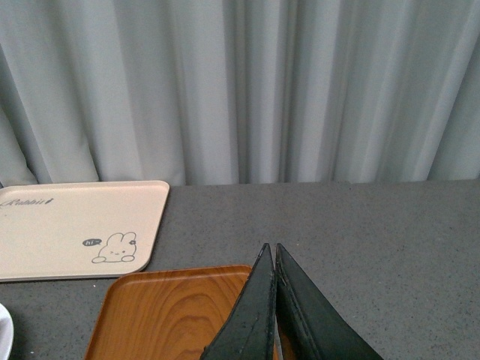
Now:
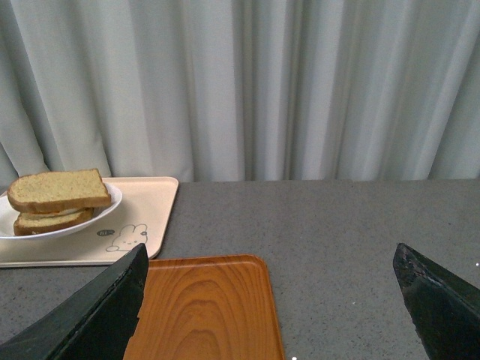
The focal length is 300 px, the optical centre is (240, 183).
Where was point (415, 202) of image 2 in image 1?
[414, 205]
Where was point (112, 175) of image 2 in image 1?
[99, 179]
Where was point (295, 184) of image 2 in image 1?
[291, 187]
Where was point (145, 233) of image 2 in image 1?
[133, 242]
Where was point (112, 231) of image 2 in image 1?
[99, 240]
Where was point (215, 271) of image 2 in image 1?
[208, 284]
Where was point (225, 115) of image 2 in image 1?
[217, 116]
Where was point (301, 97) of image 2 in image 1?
[297, 97]
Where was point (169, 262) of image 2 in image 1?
[158, 275]
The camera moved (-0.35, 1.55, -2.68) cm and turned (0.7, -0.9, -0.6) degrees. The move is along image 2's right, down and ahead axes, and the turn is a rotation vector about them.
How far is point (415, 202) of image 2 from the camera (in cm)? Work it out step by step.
Match in image 1: (414, 205)
Lens distortion: small
Without the rotation = (414, 205) rotated by (-0.7, 0.9, 0.6) degrees = (420, 211)
Disparity in y = 211 - 202 = 9 px, too small to triangulate
Depth by eye: about 63.2 cm
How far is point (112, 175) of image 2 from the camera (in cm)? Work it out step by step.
Match in image 1: (99, 179)
Lens distortion: small
Without the rotation = (99, 179) rotated by (-0.7, 0.9, 0.6) degrees = (105, 181)
Disparity in x = 105 - 112 = -7 px, too small to triangulate
Depth by eye: about 71.6 cm
